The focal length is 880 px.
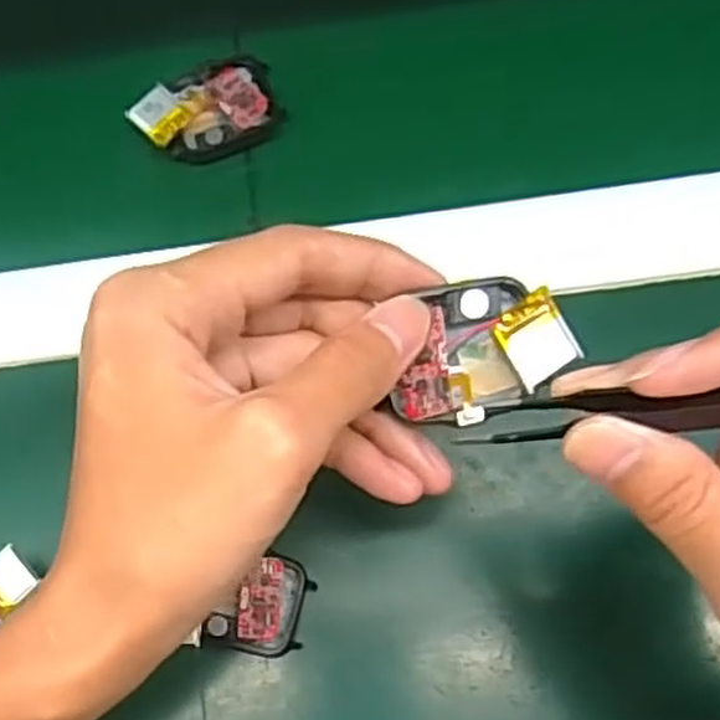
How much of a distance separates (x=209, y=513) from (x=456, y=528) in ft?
0.490

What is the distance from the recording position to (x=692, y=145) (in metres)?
0.485

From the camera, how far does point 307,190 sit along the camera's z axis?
1.814 feet

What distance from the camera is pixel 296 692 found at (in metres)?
0.309

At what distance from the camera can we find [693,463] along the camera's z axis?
0.726 ft

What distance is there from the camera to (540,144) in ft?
1.716

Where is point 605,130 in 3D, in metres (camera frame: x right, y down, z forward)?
(0.120, -0.109, 0.506)

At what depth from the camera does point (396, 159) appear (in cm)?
54.5

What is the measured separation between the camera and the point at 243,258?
0.234 metres

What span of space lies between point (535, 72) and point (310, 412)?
350mm

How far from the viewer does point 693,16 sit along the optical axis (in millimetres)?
472

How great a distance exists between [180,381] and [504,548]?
0.539 feet

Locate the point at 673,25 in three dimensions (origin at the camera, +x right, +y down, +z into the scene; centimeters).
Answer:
(14.1, -14.7, 47.7)

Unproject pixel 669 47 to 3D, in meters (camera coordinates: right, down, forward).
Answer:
(0.141, -0.139, 0.480)

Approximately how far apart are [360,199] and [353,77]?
64mm

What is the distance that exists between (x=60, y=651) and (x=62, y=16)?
2.831 feet

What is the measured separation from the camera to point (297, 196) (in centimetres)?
55.3

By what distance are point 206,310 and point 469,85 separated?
33.9 centimetres
